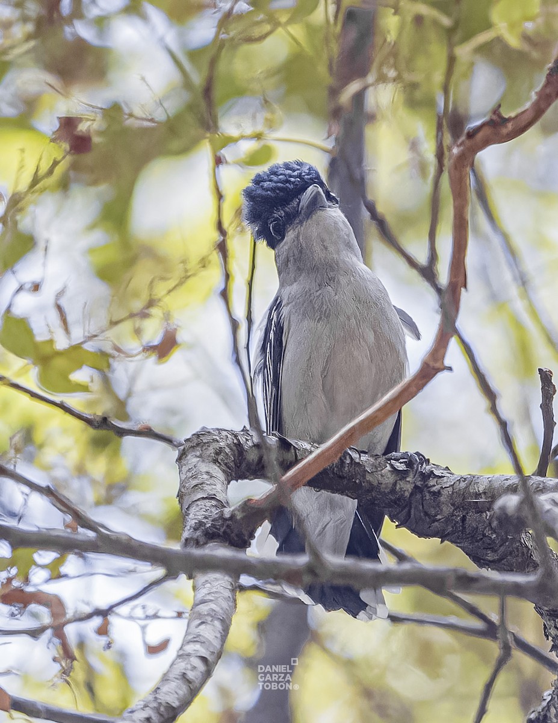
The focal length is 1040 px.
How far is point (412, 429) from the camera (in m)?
0.332
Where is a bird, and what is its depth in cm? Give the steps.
Location: (322, 358)
Endpoints: (297, 159), (355, 615)
Span in pixels = √((355 − 297)² + (615 − 159)²) = 460 px
Physical span ≈ 13.8 cm
Depth = focal length × physical span / span in pixels = 1040 × 13.8 / 460 = 31.2 cm
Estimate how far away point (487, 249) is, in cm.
30.0
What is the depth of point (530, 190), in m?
0.336
